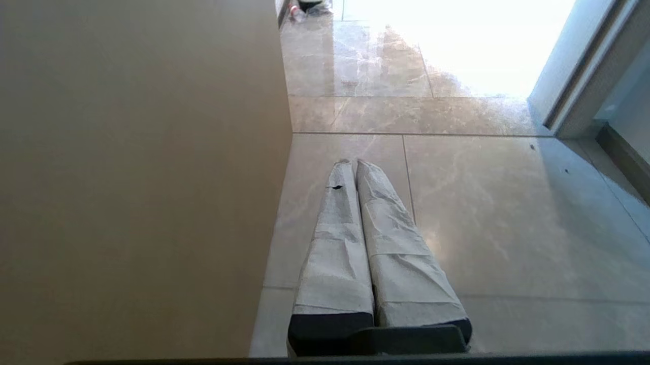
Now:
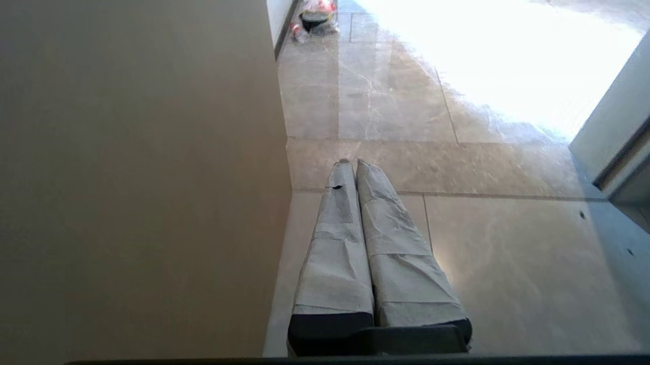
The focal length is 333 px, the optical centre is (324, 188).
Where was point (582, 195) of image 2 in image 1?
[533, 133]
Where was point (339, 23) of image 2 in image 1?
[332, 5]
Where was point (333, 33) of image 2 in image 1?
[327, 13]
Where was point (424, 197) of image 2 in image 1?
[403, 137]
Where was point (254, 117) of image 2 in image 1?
[265, 49]
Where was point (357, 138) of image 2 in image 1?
[347, 95]
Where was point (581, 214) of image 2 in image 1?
[531, 146]
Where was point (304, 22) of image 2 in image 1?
[301, 3]
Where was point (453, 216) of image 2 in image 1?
[427, 149]
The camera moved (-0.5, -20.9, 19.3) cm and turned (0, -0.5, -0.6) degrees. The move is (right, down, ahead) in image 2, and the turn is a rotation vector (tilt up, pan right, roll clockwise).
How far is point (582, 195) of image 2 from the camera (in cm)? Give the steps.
Match in image 1: (533, 133)
Lens distortion: small
With the camera's turn undone = (533, 133) rotated by (0, 0.5, 0.6) degrees = (538, 135)
Parallax in y = 135 - 195 = -60 px
Pixels from centre = 135 - 188 = -53 px
Depth = (focal length * move down - pixels from centre * move ahead) / parallax = (333 * (-20.9) - (-53) * 19.3) / (-60) = (-6959.7 - (-1022.9)) / (-60) = -5936.8 / (-60) = 98.9 cm
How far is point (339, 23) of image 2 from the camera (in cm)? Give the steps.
Match in image 1: (332, 5)
Lens distortion: small
With the camera's turn undone = (332, 5) rotated by (0, 0.5, 0.6) degrees = (337, 5)
Parallax in y = 5 - 23 = -18 px
Pixels from centre = 5 - 188 = -183 px
Depth = (focal length * move down - pixels from centre * move ahead) / parallax = (333 * (-20.9) - (-183) * 19.3) / (-18) = (-6959.7 - (-3531.9)) / (-18) = -3427.8 / (-18) = 190.4 cm
